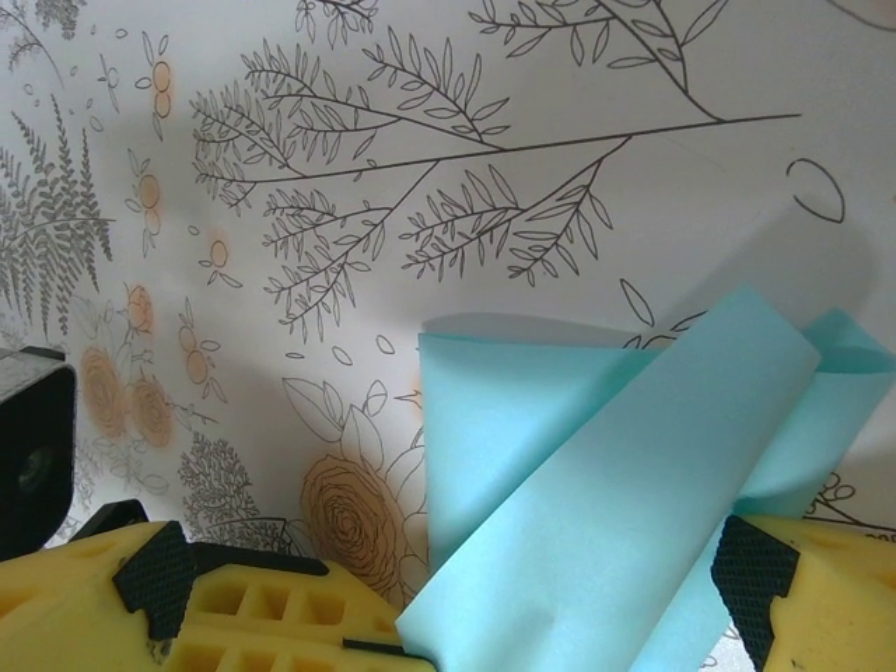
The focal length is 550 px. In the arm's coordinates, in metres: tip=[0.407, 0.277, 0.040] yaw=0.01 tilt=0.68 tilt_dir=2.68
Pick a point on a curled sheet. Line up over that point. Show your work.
Curled sheet: at (590, 469)
Where the gripper would land: (519, 498)
Gap right in the picture ≈ 0.014 m
Gap up in the picture ≈ 0.010 m
Picture right, in the arm's axes = (cos(yaw), sin(yaw)) = (cos(0.01), sin(0.01)) = (1.000, 0.010)
Picture up, in the arm's axes = (-sin(yaw), cos(yaw)) = (-0.010, 1.000)
Move = gap right × picture right + gap up × picture up = 0.014 × (1.000, 0.010) + 0.010 × (-0.010, 1.000) = (0.014, 0.010) m
New position = tip + move = (0.407, 0.277) + (0.014, 0.010) = (0.421, 0.287) m
Length of the move = √(0.014² + 0.010²) = 0.017 m
Lined up before the move (within 0.02 m)? 0.017 < 0.02, so yes
